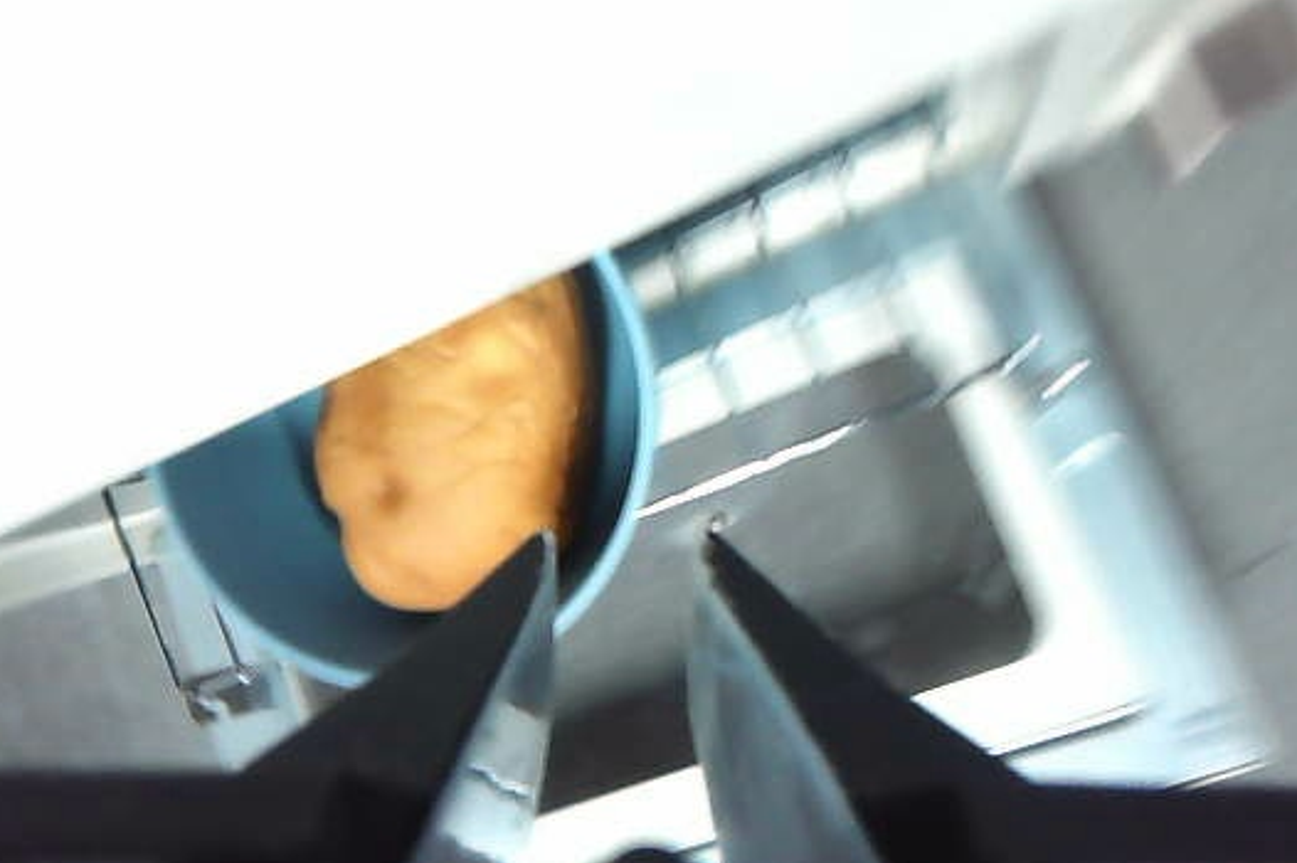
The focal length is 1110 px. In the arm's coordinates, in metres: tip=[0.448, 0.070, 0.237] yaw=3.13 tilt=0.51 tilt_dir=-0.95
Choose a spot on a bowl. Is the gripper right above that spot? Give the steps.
Bowl: pixel (247, 526)
Where the gripper would land: (857, 454)
Error right in the image ≈ -0.125 m
Error up in the image ≈ -0.013 m
Image right, in the arm's axes = (cos(yaw), sin(yaw)) = (cos(3.13), sin(3.13)) = (-1.000, 0.012)
Image up, in the arm's axes = (-sin(yaw), cos(yaw)) = (-0.012, -1.000)
Move = error right × image right + error up × image up = -0.125 × (-1.000, 0.012) + (-0.013) × (-0.012, -1.000) = (0.125, 0.011) m
Target = tip + move = (0.448, 0.070) + (0.125, 0.011) = (0.573, 0.081) m
Length of the move = √(0.125² + 0.011²) = 0.125 m
Lined up (within 0.02 m)? 0.125 ≥ 0.02, so no
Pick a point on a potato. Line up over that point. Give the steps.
Potato: pixel (457, 449)
Where the gripper would land: (857, 454)
Error right in the image ≈ -0.069 m
Error up in the image ≈ 0.006 m
Image right, in the arm's axes = (cos(yaw), sin(yaw)) = (cos(3.13), sin(3.13)) = (-1.000, 0.012)
Image up, in the arm's axes = (-sin(yaw), cos(yaw)) = (-0.012, -1.000)
Move = error right × image right + error up × image up = -0.069 × (-1.000, 0.012) + 0.006 × (-0.012, -1.000) = (0.069, -0.007) m
Target = tip + move = (0.448, 0.070) + (0.069, -0.007) = (0.517, 0.063) m
Length of the move = √(0.069² + (-0.007)²) = 0.069 m
Lined up before moving (within 0.02 m)? 0.069 ≥ 0.02, so no
